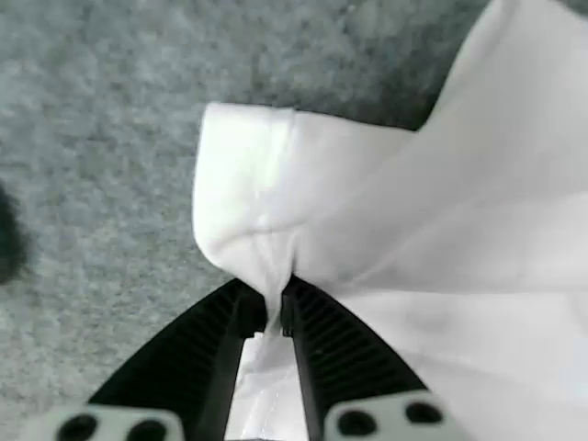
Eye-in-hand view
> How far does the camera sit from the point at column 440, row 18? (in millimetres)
72 millimetres.
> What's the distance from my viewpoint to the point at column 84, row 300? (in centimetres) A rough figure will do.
12 centimetres.
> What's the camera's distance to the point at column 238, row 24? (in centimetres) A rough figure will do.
7 centimetres.
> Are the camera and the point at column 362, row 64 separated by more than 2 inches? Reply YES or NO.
YES.
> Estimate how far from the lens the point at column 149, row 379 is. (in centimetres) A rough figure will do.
9 centimetres.
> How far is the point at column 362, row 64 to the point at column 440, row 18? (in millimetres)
15 millimetres.
